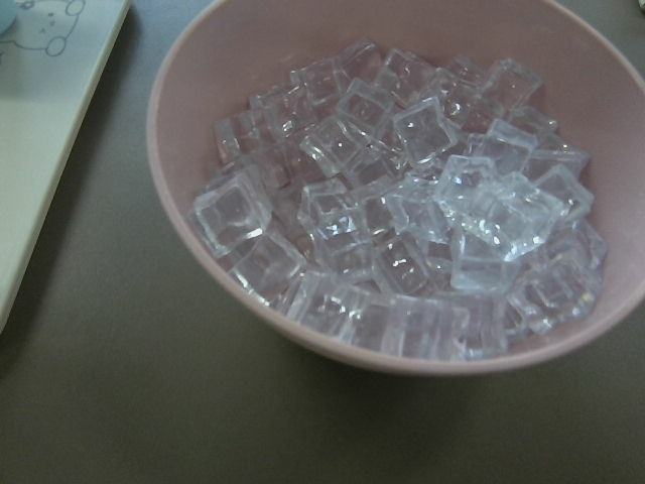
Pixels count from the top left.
- What's the z-distance of the surface at x=369, y=187 from the camera? I need it in centimetres. Return JSON.
- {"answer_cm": 21.8}
- Depth to the surface at x=440, y=281, please. I need it in centimetres. Return JSON.
- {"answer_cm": 19.0}
- Which one is more distant from the lens: the surface at x=113, y=62 or the surface at x=261, y=63? Return JSON.
- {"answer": "surface at x=113, y=62"}
- From the camera's point of view, is the surface at x=139, y=246 more than 10 cm away? Return JSON.
- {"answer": true}
- Along the viewing direction, how far away is the surface at x=88, y=109? I need it in centimetres. Return JSON.
- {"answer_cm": 29.5}
- What depth does the camera see the surface at x=56, y=188 at? I need it in centimetres. Return JSON.
- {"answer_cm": 26.6}
